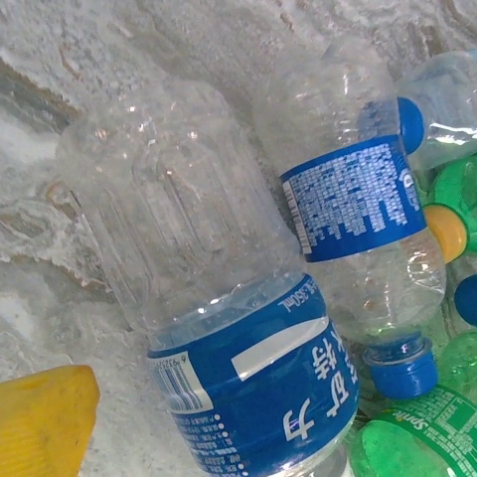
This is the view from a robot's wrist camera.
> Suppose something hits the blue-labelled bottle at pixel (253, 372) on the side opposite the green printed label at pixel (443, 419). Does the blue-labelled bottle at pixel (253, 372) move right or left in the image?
Right.
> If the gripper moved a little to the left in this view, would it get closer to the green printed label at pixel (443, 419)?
No.
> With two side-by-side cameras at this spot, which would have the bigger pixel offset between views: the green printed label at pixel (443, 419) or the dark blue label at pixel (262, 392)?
The dark blue label.
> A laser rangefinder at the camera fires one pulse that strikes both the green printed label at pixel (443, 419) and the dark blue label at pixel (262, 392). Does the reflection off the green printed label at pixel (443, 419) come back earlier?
No.
